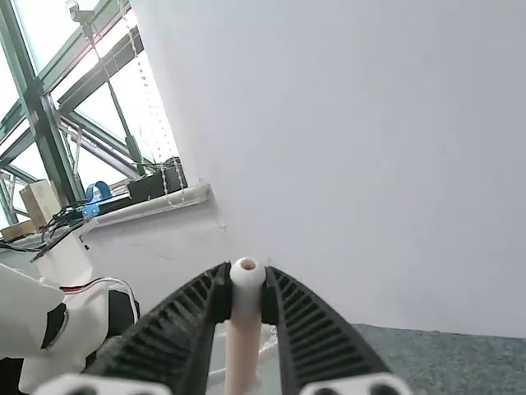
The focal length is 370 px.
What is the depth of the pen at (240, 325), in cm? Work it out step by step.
True size ≈ 1.2 cm
Edges: (227, 325), (261, 327)
Size in the image = √((261 - 227)² + (327 - 325)²) = 34 px
Distance = focal length × true size / size in the image = 370 × 1.2 / 34 = 13.1 cm
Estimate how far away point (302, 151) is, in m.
0.600
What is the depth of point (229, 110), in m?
0.678
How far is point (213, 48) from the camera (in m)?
0.662
